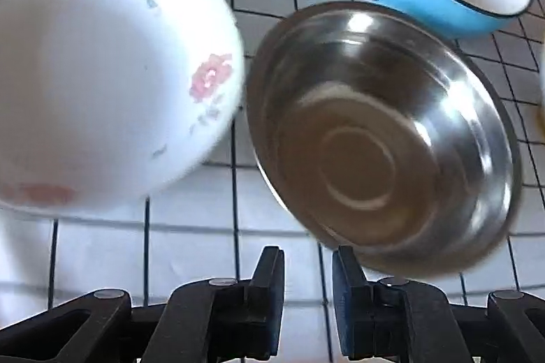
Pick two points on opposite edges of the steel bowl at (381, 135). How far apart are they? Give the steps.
Real size ≈ 16.9 cm
Edges: (272, 28), (494, 250)
Apparent size = √((494 - 272)² + (250 - 28)²) = 314 px
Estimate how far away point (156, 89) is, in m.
0.287
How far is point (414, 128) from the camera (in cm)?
34.0
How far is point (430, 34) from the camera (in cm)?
32.6
